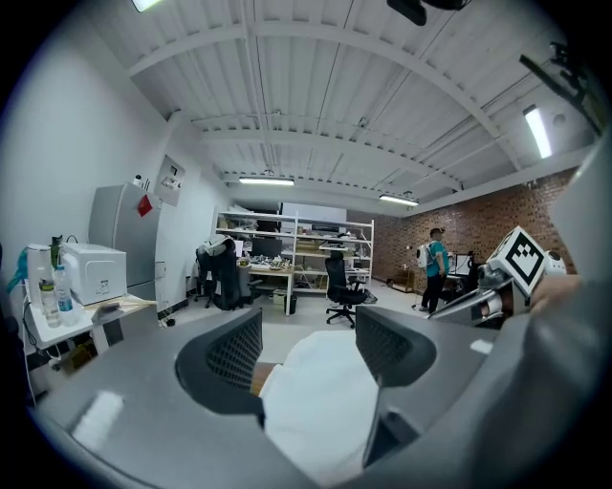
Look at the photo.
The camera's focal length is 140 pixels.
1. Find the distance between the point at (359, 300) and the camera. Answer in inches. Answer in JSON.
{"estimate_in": 67.8}
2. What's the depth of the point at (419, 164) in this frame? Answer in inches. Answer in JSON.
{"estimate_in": 96.6}
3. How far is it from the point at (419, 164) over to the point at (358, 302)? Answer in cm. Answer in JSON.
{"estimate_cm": 310.3}
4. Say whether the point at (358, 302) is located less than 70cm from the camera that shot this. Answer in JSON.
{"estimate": false}
